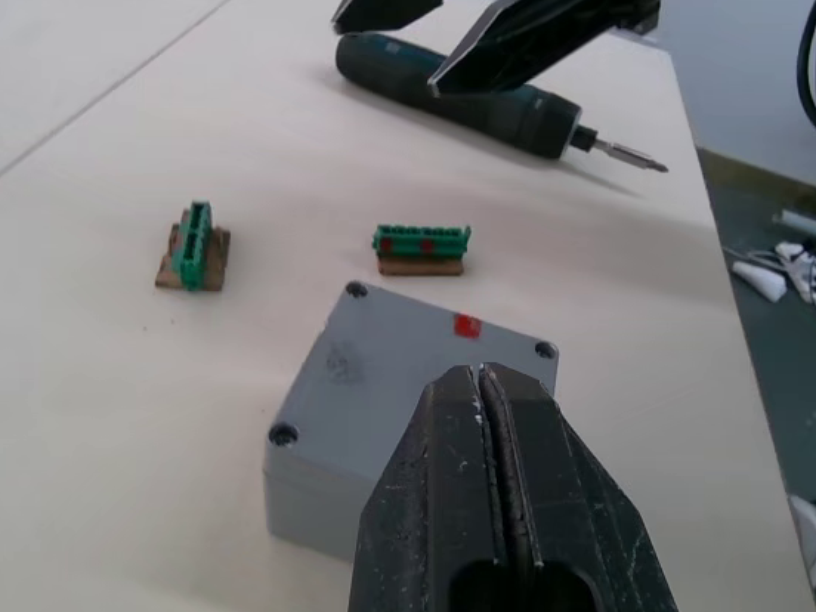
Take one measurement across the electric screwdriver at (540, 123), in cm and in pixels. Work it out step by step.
Real span: about 21.8 cm
Edges: (337, 50), (666, 168)
Span in pixels = sqrt((666 - 337)^2 + (168 - 50)^2) = 350 px
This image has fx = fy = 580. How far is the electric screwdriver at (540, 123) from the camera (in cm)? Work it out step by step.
Distance = focal length * real span / span in pixels = 580 * 21.8 / 350 = 36.1 cm
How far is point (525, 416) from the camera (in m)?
0.072
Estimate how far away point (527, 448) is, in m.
0.067
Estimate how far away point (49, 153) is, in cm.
27.5
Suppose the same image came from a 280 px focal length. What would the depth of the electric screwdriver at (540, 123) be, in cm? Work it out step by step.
Distance = focal length * real span / span in pixels = 280 * 21.8 / 350 = 17.4 cm
